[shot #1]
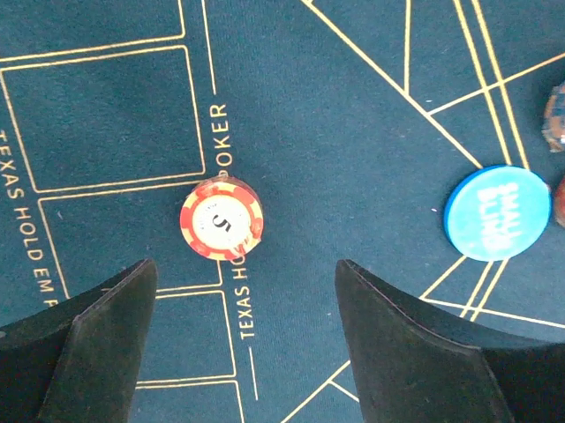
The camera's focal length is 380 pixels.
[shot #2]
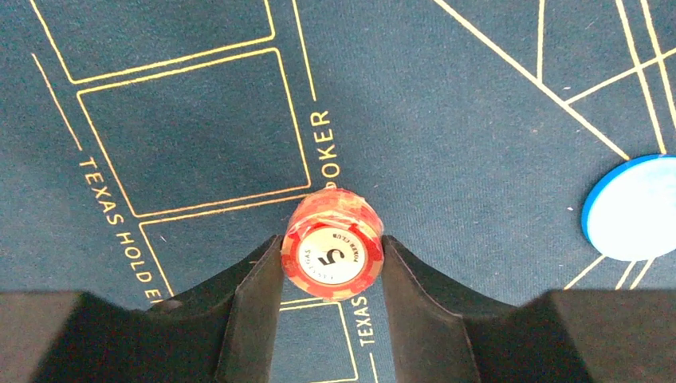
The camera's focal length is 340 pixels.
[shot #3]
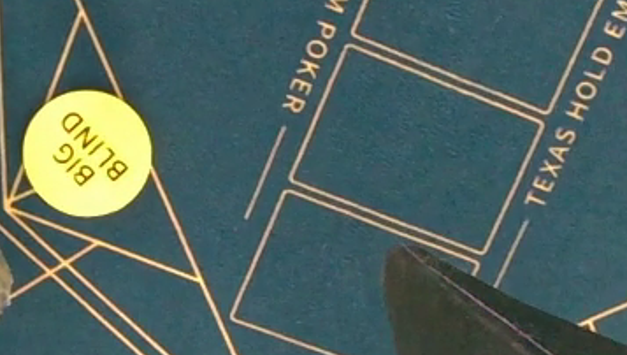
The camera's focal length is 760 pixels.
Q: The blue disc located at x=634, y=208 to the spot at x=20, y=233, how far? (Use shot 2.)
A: 29.1 centimetres
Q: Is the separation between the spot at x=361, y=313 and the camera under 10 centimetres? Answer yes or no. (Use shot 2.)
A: no
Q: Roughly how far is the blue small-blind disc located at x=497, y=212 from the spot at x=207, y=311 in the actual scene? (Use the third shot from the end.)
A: 16.0 centimetres
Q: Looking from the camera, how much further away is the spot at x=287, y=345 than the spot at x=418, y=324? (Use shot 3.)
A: 18.8 centimetres
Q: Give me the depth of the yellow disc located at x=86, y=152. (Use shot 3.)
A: 28.7 centimetres
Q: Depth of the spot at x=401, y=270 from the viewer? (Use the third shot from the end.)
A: 21.1 centimetres
